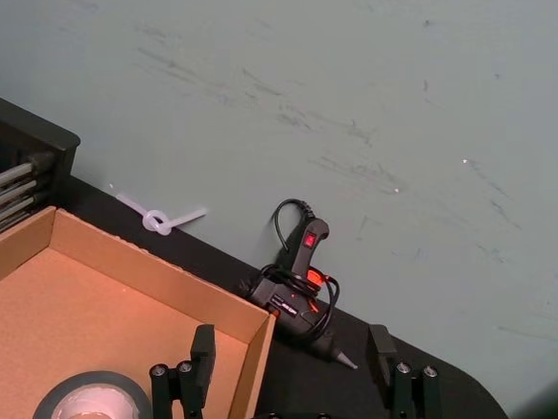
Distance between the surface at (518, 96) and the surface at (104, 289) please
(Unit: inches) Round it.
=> 15 inches
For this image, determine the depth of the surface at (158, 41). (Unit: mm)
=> Its depth is about 343 millimeters.
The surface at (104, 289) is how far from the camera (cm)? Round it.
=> Approximately 30 centimeters.
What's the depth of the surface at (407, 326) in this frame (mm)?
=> The camera is 412 millimeters from the surface at (407, 326).
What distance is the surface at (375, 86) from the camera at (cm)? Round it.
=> About 32 centimeters from the camera.
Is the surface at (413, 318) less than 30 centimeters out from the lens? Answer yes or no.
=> No.
